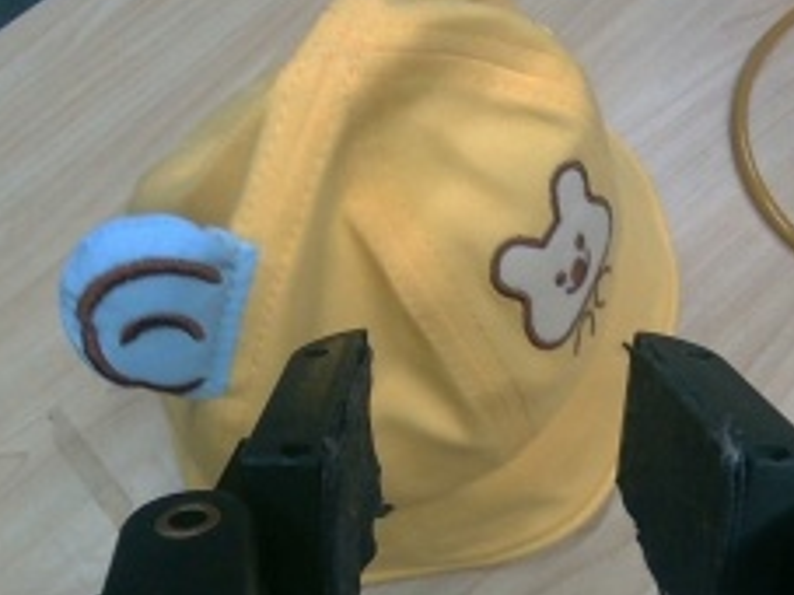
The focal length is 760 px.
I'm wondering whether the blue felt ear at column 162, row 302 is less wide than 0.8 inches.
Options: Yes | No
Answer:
No
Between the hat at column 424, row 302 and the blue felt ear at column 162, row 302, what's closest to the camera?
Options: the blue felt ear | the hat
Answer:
the blue felt ear
